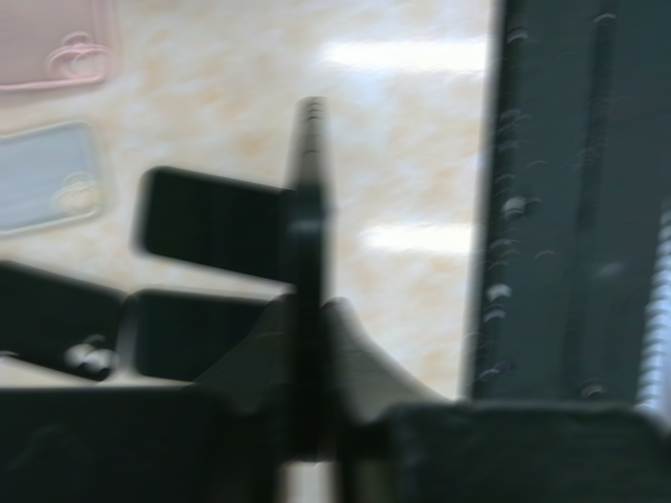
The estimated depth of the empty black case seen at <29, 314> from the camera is 35.4 cm.
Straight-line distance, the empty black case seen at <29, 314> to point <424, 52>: 37.3 cm.
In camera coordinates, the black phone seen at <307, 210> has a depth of 8.8 cm.
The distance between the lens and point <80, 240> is 35.2 cm.
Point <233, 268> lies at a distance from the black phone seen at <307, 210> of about 26.7 cm.
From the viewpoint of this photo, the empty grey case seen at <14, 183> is 34.7 cm away.
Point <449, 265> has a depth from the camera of 34.9 cm.
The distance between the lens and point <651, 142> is 33.0 cm.
